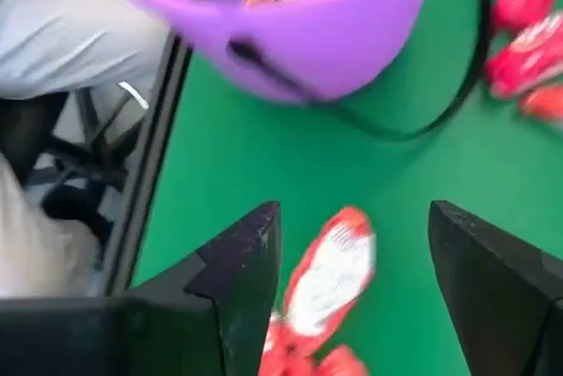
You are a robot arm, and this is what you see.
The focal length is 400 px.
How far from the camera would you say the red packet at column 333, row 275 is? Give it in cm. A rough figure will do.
It's about 23 centimetres away.
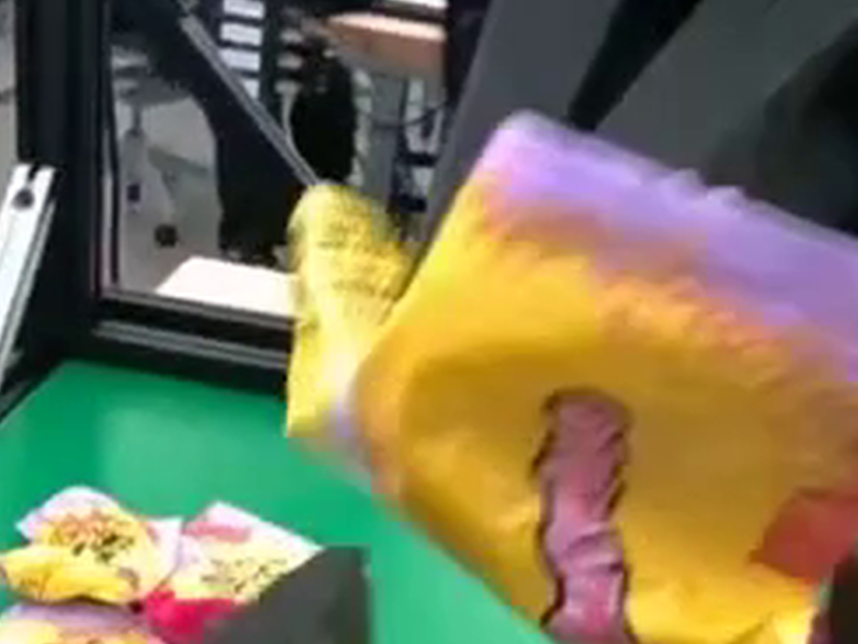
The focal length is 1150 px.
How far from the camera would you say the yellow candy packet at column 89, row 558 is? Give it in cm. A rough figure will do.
It's about 44 centimetres away.
